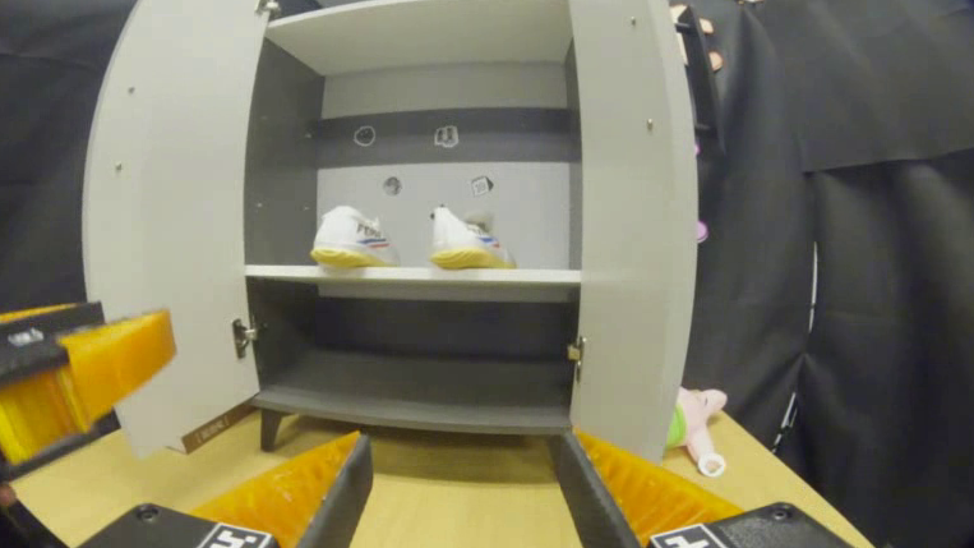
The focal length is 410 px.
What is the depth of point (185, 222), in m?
0.405
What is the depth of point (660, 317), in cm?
22.7
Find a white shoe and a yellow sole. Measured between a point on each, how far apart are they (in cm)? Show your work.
White shoe: pixel (352, 244), depth: about 47.7 cm
Yellow sole: pixel (472, 257), depth: about 47.5 cm
Gap across the image: about 14.4 cm
Depth gap = 47.7 - 47.5 = 0.2 cm
Straight-line distance = sqrt(gap across the image^2 + depth gap^2) = sqrt(14.4^2 + 0.2^2) = 14.4 cm
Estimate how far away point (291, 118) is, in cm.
63.4
